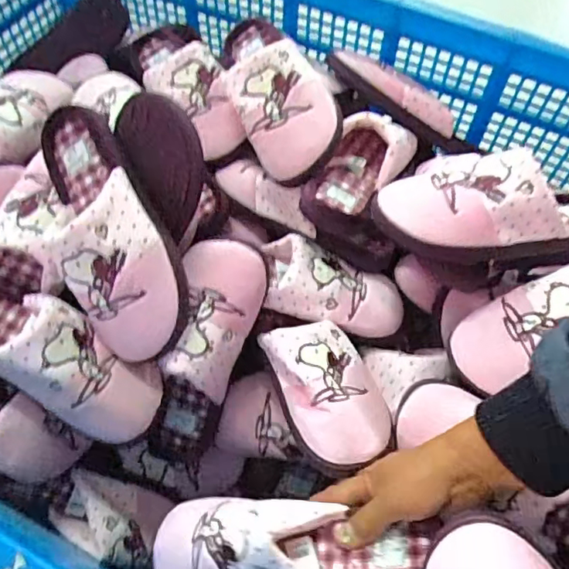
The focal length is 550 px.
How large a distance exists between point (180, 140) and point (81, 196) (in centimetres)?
10.9

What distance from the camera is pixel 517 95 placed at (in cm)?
66.1

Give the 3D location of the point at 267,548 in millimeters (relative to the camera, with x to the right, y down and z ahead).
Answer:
(-12, 190, 394)

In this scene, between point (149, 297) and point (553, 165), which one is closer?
point (149, 297)

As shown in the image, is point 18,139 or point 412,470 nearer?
point 412,470

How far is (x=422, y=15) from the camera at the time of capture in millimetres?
639

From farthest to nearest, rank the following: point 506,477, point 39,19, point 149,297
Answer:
point 39,19 → point 149,297 → point 506,477

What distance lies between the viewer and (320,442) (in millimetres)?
472

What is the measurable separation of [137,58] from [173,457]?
0.503 metres

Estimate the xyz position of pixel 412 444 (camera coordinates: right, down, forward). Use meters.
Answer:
(0.116, 0.145, 0.497)

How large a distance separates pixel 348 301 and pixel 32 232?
314 millimetres

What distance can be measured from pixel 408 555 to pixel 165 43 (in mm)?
660

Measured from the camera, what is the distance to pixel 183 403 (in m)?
0.577

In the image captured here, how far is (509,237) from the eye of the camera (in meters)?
0.488

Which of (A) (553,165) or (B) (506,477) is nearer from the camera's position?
(B) (506,477)

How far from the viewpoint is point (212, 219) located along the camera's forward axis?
0.601m

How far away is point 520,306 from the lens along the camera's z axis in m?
0.493

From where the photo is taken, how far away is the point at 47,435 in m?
0.529

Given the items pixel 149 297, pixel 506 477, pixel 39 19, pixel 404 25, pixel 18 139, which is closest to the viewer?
pixel 506 477

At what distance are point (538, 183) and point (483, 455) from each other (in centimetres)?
23.9

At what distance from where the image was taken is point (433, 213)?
0.482 meters

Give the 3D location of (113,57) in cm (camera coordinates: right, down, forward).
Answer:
(-24.4, -32.4, 78.2)

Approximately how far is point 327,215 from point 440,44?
28.0 cm
